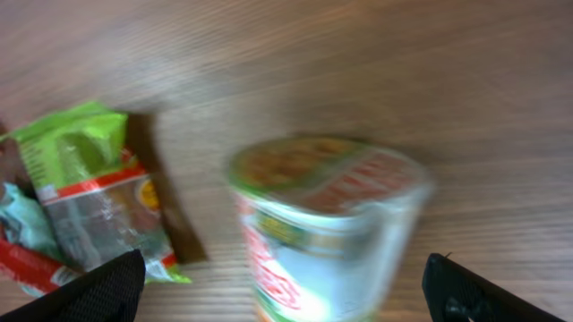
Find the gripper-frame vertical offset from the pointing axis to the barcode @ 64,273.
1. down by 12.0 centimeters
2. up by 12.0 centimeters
1
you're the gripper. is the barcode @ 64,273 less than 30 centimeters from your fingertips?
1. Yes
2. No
1
